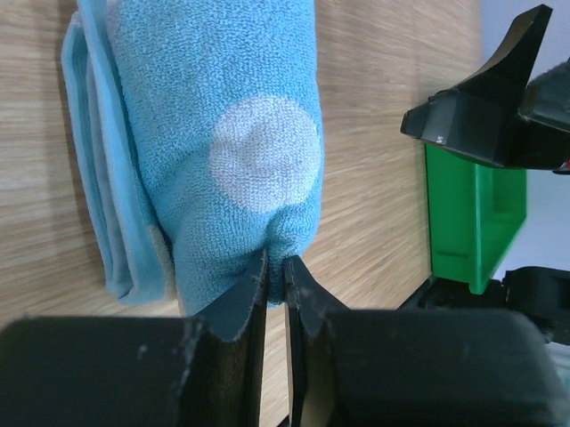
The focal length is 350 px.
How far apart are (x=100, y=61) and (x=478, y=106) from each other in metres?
0.205

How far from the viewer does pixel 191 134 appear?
12.5cm

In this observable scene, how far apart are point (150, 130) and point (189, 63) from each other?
28 mm

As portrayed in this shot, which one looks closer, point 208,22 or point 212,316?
point 212,316

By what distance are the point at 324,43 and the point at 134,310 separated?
23.4cm

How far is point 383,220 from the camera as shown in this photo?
1.173 ft

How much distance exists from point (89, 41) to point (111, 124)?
1.24 inches

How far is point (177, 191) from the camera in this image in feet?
0.429

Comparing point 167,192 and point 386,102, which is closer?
point 167,192

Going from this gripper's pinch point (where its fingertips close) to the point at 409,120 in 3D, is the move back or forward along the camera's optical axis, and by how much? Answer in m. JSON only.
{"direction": "forward", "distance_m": 0.054}

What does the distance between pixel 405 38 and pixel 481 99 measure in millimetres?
215

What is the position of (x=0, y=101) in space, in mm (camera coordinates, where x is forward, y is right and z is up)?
(127, -104, 42)

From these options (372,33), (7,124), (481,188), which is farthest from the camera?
(481,188)

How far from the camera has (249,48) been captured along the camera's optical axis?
12.1 centimetres

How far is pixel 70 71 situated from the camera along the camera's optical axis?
0.137m

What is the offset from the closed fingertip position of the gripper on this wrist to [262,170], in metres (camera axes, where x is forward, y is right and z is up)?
(-0.025, -0.005, 0.034)

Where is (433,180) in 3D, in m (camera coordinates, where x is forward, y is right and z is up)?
(0.434, 0.183, 0.044)

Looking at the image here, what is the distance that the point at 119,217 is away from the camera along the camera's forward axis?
0.443 ft

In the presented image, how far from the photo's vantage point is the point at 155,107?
12.5 centimetres

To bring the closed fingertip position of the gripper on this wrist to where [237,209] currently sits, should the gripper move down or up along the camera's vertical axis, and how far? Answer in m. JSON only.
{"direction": "up", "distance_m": 0.020}

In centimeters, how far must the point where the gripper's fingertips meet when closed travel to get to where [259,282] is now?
4.3

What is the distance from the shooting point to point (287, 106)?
0.125 metres

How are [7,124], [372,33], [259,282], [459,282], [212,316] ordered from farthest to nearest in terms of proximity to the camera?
[459,282]
[372,33]
[7,124]
[259,282]
[212,316]

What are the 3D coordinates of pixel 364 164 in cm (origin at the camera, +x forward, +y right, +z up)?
(32.6, 7.3, 4.8)

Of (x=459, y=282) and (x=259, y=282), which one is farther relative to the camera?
(x=459, y=282)

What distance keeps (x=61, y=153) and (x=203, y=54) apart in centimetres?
7.3

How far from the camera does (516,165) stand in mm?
217
